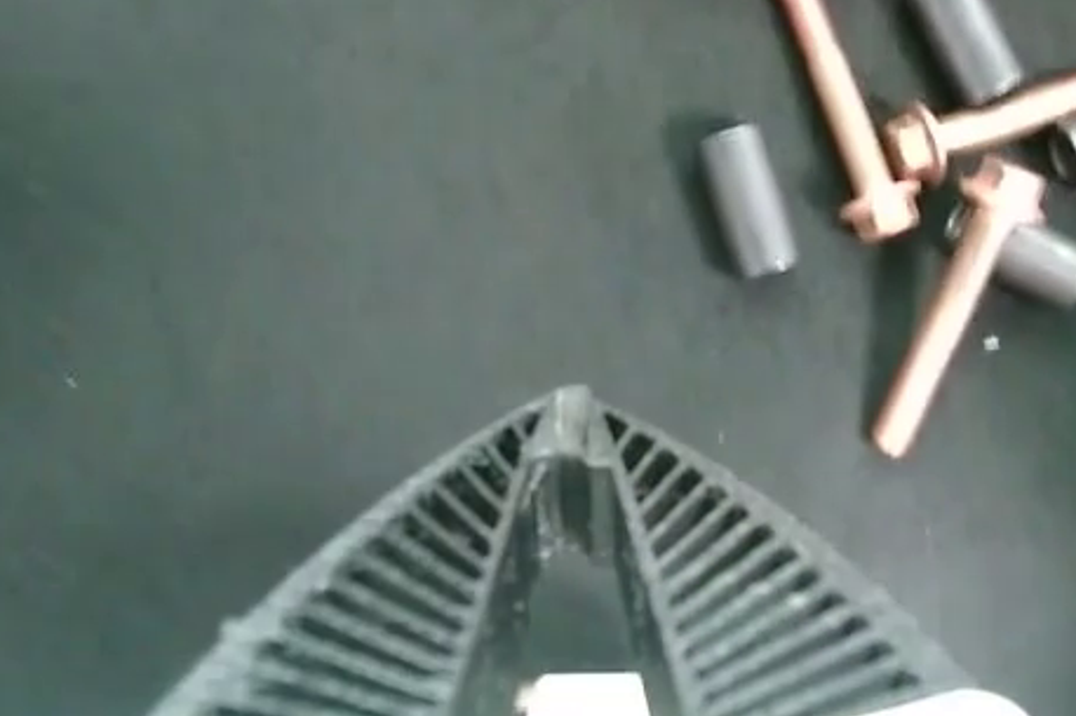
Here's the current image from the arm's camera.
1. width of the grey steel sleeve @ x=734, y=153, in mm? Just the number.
14
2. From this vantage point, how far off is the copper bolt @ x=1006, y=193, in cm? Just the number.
23
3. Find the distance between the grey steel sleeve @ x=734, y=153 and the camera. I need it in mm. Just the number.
241
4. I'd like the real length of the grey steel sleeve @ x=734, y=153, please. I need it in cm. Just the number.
3
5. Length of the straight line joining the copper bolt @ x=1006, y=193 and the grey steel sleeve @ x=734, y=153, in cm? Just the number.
6
